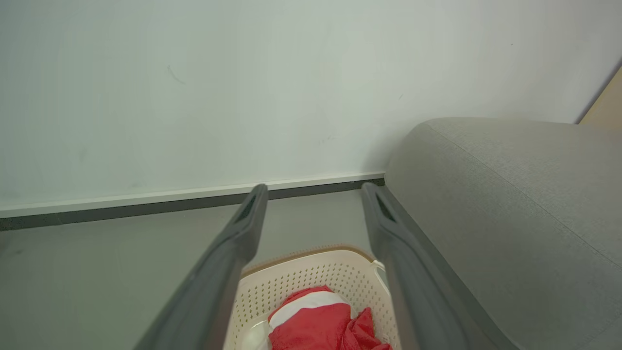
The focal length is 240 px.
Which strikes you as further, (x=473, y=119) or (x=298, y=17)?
(x=473, y=119)

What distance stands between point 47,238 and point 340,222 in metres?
0.694

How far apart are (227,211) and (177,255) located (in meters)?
0.164

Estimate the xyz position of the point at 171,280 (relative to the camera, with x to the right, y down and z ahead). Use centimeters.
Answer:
(-28.7, 19.4, 48.1)

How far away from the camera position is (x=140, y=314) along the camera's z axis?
422 millimetres

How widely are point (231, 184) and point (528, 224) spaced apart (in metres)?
0.638

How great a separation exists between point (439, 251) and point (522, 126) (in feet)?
1.301

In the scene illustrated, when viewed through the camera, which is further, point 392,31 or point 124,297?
point 392,31

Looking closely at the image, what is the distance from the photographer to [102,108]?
16.77 inches

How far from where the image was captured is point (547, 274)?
36.0cm

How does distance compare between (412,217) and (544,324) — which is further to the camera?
(412,217)

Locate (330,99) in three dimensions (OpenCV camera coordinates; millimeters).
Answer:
(49, -215, 592)

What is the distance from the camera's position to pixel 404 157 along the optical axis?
628 mm

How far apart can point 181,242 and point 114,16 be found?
44.8cm

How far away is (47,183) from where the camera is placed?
1.510 feet

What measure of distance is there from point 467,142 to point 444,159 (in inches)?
2.39

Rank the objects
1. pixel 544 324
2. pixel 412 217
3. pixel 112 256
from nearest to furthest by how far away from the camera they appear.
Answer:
pixel 544 324 → pixel 112 256 → pixel 412 217

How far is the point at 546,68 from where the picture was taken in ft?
2.650

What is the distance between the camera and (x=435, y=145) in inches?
21.95

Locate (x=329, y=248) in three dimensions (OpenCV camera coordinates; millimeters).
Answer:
(35, 118, 453)

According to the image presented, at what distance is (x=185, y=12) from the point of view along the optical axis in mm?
391

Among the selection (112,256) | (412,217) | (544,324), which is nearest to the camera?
(544,324)

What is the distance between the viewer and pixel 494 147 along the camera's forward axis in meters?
0.497
